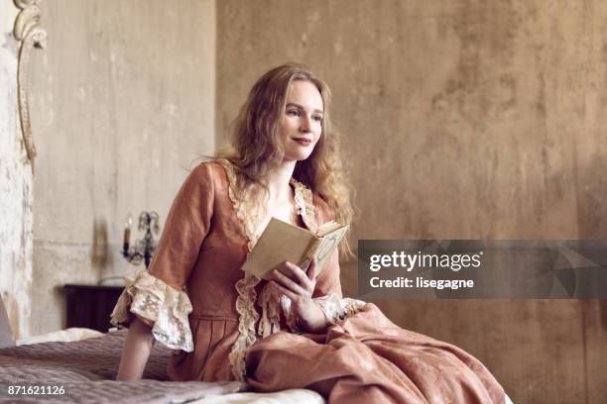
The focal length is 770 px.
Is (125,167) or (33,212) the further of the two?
(125,167)

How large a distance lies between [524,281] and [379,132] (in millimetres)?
1525

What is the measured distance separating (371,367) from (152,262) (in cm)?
64

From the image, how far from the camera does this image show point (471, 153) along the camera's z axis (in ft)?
18.4

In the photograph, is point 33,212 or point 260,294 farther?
point 33,212

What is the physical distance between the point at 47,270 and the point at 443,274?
2.93 metres

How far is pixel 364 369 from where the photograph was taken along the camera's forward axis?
1.64m

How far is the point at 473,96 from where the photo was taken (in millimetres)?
5629

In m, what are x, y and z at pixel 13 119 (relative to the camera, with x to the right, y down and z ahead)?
(-1.42, -0.40, 3.77)

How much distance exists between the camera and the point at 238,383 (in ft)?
5.74

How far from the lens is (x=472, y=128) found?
5.62 metres

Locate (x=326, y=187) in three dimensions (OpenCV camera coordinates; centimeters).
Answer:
(7, -4, 229)

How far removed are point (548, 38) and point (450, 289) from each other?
6.40 feet

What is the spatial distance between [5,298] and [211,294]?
6.87ft

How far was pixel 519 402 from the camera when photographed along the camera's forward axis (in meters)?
5.44

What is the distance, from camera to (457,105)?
565cm

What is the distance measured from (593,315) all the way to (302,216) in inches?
151

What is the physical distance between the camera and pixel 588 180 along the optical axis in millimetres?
5395

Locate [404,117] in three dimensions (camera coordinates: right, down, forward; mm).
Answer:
(755, -636, 5785)

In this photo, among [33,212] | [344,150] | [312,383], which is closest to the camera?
[312,383]

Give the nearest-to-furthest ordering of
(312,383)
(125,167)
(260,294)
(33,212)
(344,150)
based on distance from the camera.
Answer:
(312,383) → (260,294) → (33,212) → (125,167) → (344,150)

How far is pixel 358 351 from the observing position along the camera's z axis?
1.69 metres

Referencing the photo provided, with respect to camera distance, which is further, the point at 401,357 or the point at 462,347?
the point at 462,347
